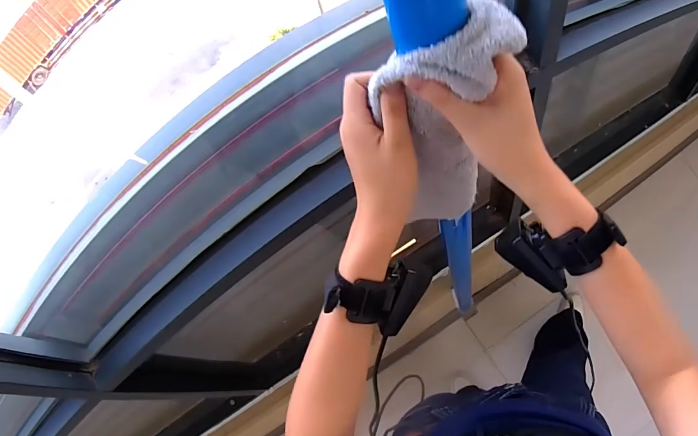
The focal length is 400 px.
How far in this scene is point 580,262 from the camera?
24.5 centimetres

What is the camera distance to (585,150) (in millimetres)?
977

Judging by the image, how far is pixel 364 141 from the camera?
11.15 inches

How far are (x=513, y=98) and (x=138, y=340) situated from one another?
561 millimetres

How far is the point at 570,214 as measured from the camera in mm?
242

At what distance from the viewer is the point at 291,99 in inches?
20.36

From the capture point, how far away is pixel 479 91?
22.3 centimetres

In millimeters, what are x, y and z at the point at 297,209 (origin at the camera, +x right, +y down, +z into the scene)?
(-65, -12, 493)

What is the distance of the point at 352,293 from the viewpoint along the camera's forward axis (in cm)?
29.7

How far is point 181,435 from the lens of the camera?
1039mm

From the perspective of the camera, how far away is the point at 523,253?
295mm

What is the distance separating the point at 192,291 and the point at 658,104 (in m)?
1.37

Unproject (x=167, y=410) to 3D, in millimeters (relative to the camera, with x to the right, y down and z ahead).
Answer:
(-587, 552, 1015)

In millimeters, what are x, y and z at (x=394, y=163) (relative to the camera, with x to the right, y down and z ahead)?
(32, -40, 281)

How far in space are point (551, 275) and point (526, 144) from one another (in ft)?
0.42

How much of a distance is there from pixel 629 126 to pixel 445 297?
0.80 metres
